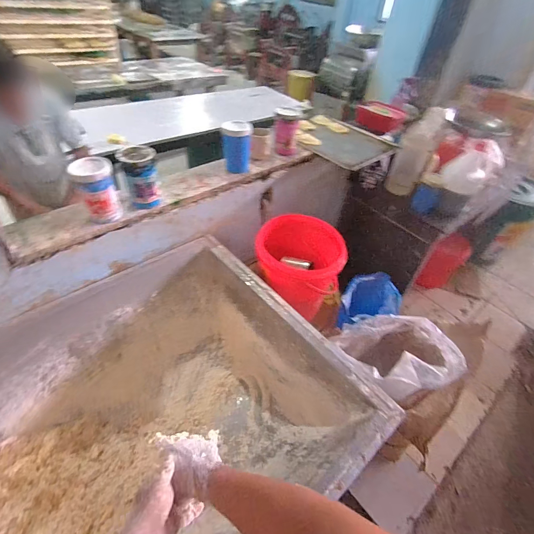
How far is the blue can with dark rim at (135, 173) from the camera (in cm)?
83.9
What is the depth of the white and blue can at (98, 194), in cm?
78.8
